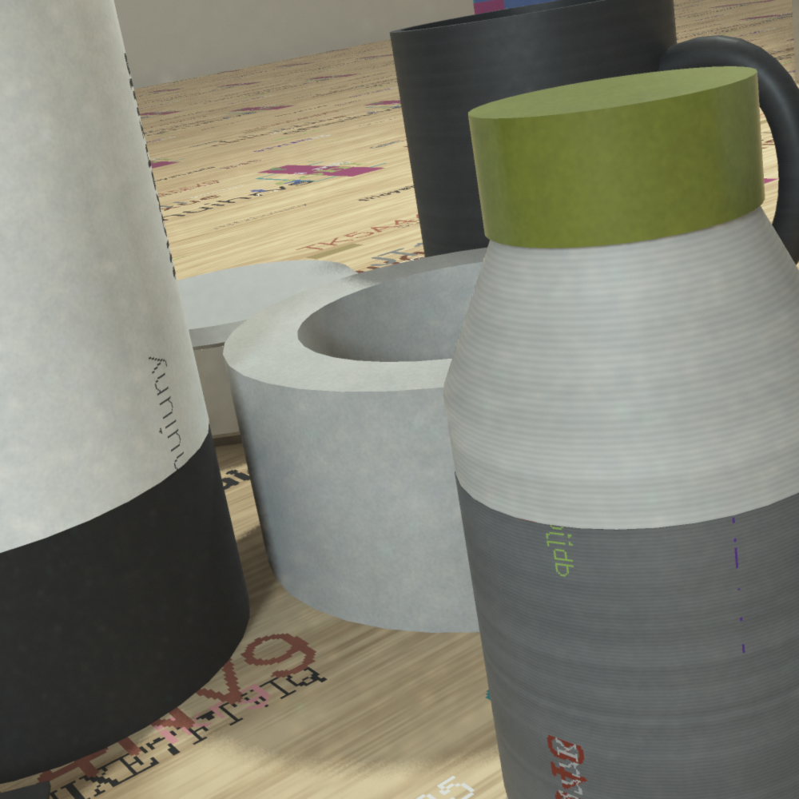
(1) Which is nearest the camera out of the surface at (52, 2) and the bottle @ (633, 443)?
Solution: bottle @ (633, 443)
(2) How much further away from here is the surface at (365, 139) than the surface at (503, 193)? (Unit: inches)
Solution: 35.4
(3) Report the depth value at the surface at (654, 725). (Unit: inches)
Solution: 4.9
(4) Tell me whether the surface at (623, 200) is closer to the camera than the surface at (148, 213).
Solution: Yes.
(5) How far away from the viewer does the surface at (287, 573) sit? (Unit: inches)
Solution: 9.5
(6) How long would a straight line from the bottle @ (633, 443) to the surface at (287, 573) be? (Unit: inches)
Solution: 5.5
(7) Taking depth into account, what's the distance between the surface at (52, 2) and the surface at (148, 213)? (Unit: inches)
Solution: 1.5
